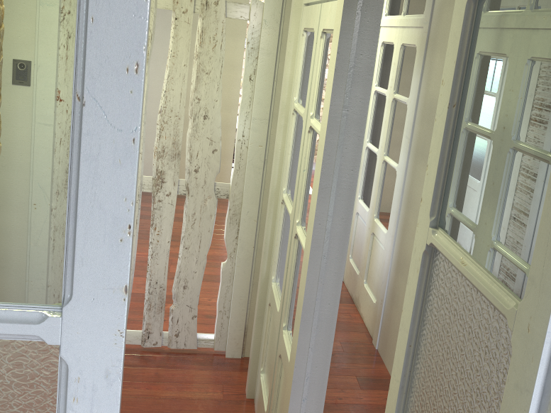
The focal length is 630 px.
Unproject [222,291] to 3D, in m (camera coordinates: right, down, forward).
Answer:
(-0.31, 0.50, 3.80)

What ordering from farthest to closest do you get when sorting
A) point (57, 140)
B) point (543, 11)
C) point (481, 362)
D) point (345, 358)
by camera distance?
point (345, 358) → point (481, 362) → point (543, 11) → point (57, 140)

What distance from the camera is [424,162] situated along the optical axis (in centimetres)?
354

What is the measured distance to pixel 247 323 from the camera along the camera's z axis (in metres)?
3.83

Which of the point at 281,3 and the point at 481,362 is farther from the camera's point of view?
the point at 281,3

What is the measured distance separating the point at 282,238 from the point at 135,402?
1161 mm

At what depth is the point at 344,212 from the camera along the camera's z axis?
1.96 m

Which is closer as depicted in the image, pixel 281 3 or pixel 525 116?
pixel 525 116

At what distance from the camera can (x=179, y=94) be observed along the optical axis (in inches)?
136

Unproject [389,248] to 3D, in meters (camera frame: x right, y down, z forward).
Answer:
(0.74, 0.27, 4.03)

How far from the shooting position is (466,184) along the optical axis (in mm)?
1087

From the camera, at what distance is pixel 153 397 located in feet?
11.2

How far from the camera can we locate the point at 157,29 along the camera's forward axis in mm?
6689

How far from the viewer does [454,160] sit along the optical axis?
45.0 inches

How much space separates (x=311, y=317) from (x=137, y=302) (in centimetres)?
265

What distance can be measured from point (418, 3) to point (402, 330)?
6.25 m

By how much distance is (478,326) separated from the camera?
1.01m

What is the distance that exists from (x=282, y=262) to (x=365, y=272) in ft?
4.85

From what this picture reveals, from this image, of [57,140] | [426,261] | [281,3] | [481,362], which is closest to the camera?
[57,140]

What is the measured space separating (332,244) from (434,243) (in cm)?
82

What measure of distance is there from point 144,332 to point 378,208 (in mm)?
1793

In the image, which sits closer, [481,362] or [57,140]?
[57,140]

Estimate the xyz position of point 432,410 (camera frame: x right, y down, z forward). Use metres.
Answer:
(0.29, 0.37, 1.17)
